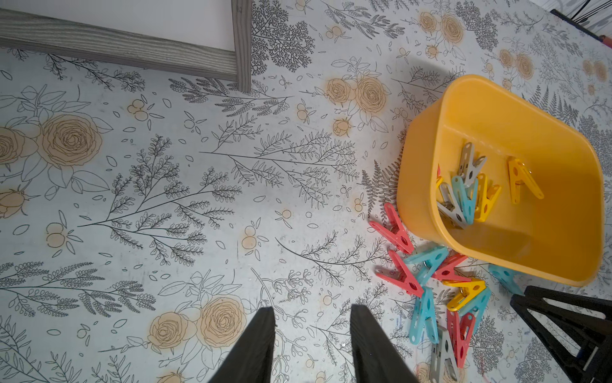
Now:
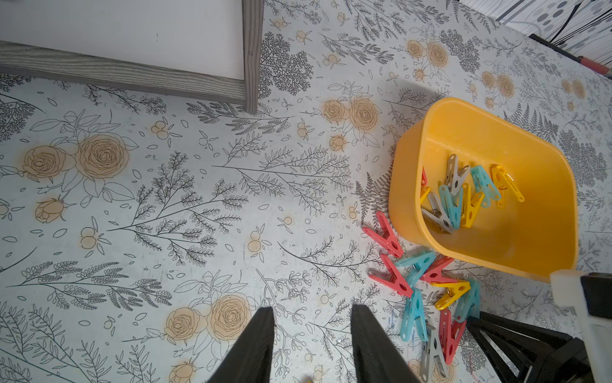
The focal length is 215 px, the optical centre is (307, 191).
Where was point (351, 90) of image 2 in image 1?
[357, 67]
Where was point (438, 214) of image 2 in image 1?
[450, 207]
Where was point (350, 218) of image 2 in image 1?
[355, 211]
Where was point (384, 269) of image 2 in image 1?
[393, 266]
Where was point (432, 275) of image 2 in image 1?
[444, 272]
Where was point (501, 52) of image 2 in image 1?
[521, 28]
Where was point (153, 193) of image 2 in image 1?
[131, 183]
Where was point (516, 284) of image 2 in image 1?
[530, 281]
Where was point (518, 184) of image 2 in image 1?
[537, 178]
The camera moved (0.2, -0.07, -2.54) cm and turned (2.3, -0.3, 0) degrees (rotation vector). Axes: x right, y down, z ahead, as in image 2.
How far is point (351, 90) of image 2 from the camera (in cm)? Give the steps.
In image 1: (357, 67)
Lens distortion: small, but non-square pixels can throw off triangulation
Depth by eye ~ 27.4 cm
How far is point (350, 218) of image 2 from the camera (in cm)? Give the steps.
In image 1: (355, 211)
Lens distortion: small
With the camera's turn undone = (355, 211) rotated by (-2.3, 0.3, 0) degrees = (356, 220)
Shift in x = 356 - 350 = 6 px, too small to triangulate
Depth by eye ~ 25.1 cm
